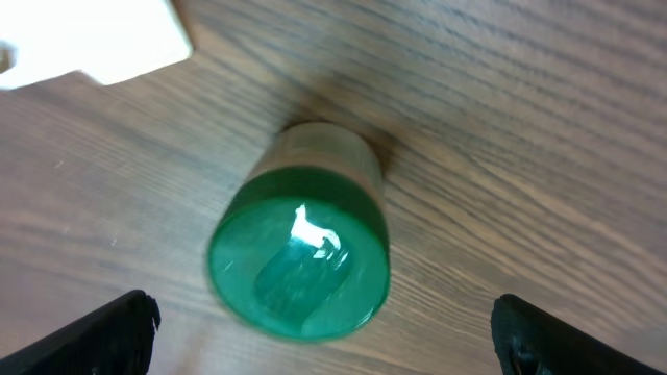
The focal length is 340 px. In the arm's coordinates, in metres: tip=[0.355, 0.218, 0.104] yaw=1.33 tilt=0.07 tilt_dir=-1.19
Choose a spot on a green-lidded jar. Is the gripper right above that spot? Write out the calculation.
Green-lidded jar: at (299, 249)
Where the gripper would land: (333, 263)
Gap right in the image ≈ -0.011 m
Gap up in the image ≈ 0.004 m
Image right, in the arm's axes = (cos(yaw), sin(yaw)) = (cos(1.33), sin(1.33)) = (0.238, 0.971)
Image up, in the arm's axes = (-sin(yaw), cos(yaw)) = (-0.971, 0.238)
Move = gap right * image right + gap up * image up = -0.011 * (0.238, 0.971) + 0.004 * (-0.971, 0.238) = (-0.007, -0.010) m
Target = tip + move = (0.355, 0.218) + (-0.007, -0.010) = (0.348, 0.208) m
Distance to move = sqrt((-0.007)^2 + (-0.010)^2) = 0.012 m
Lined up (within 0.02 m)? 0.012 < 0.02, so yes
